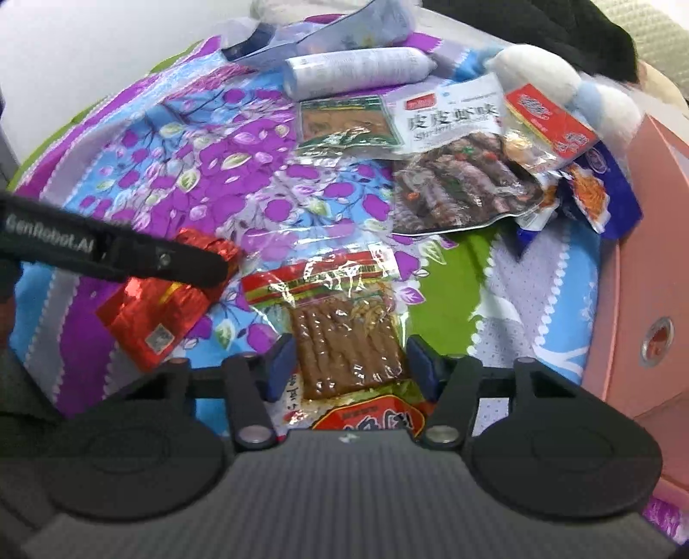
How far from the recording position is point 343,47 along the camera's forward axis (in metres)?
0.350

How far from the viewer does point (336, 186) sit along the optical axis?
24.7 cm

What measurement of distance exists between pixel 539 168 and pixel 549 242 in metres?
0.061

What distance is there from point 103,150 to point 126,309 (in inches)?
8.71

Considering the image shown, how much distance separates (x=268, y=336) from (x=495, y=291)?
0.140 meters

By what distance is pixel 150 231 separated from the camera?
8.37 inches

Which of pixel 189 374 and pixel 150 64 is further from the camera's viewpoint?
pixel 150 64

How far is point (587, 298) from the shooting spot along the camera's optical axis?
191mm

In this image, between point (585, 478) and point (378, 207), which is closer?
point (585, 478)

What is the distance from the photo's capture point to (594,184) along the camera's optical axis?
0.724 feet

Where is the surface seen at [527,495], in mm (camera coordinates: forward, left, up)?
(36, -29, -37)

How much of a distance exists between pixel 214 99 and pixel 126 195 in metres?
0.153

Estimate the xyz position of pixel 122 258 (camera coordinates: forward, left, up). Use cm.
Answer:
(9.0, 7.9, 0.3)

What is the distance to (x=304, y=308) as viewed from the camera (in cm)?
17.1

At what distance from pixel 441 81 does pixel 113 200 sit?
450 millimetres

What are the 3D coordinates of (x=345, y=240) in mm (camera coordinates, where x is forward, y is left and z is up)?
(209, 4, 17)

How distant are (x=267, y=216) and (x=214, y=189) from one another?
0.206 ft

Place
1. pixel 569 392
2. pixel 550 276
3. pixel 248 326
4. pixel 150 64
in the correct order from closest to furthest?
pixel 569 392
pixel 248 326
pixel 550 276
pixel 150 64

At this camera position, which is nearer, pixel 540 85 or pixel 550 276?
pixel 550 276

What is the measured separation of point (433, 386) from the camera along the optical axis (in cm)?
9.4

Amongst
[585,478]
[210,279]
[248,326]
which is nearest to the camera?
[585,478]

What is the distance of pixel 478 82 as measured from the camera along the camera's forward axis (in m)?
0.271

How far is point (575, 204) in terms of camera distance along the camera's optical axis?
20.7cm
